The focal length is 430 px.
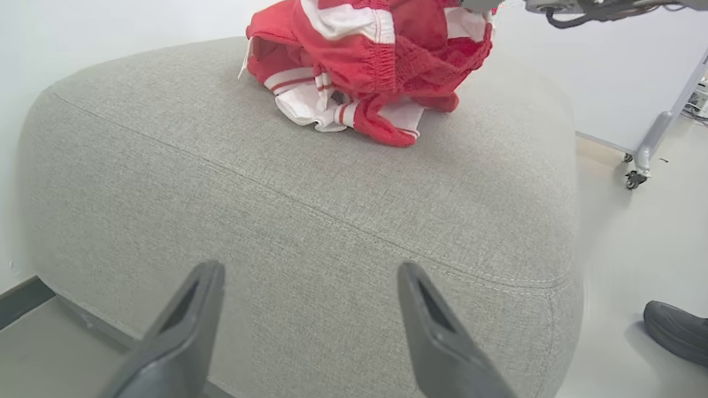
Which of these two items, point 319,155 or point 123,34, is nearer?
point 319,155

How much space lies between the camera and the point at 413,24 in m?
0.368

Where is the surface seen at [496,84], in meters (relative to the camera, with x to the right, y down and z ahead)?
(0.195, -0.154, 0.628)

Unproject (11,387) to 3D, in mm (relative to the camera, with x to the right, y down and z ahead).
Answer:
(-405, 220, 425)

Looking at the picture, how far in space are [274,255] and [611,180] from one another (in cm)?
168.5

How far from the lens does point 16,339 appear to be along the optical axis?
0.480m

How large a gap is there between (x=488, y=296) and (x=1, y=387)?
0.546 m

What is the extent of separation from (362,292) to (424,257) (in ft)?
0.168

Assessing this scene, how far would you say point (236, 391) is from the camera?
380mm

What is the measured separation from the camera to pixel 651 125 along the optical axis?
173.2 cm

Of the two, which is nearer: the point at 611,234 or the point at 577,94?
the point at 611,234

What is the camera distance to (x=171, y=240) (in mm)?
343

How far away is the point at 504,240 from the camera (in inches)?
13.11

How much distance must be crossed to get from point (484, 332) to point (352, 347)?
9.6 centimetres

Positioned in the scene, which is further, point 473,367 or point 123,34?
point 123,34

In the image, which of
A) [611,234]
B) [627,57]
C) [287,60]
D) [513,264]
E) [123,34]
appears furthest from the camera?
[627,57]

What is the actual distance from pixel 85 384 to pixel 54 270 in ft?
0.520

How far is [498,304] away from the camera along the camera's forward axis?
0.996ft

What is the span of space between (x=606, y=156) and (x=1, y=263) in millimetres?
2014

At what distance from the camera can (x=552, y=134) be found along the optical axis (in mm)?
532

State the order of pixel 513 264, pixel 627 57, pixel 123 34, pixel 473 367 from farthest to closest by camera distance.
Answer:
pixel 627 57, pixel 123 34, pixel 513 264, pixel 473 367

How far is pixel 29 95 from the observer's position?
0.443m

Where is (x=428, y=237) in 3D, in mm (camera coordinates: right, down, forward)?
(56, 29, 318)
